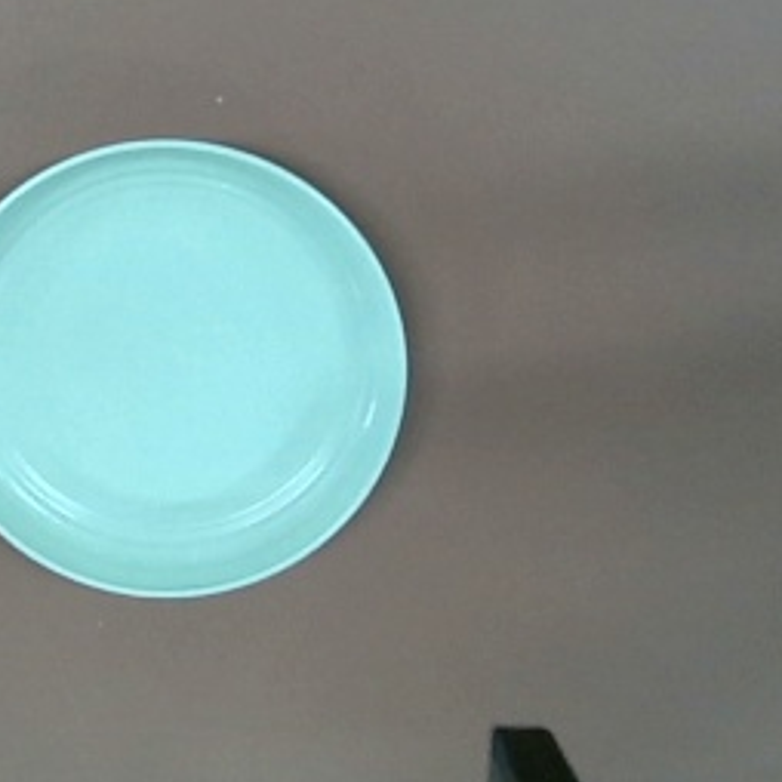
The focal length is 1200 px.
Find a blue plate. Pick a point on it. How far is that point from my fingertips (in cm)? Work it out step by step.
Where the fingertips would meet: at (151, 752), depth: about 16.4 cm
Blue plate: at (164, 337), depth: about 50.9 cm
Ahead = object depth - fingertip depth = 50.9 - 16.4 = 34.5 cm
Right of the fingertips: about -1.7 cm
Down from the fingertips: about -5.2 cm
Total distance = sqrt(ahead^2 + right^2 + down^2) = sqrt(34.5^2 + (-1.7)^2 + (-5.2)^2) = 34.9 cm
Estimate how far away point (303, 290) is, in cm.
50.3
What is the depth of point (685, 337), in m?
0.515
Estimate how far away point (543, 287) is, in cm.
50.8
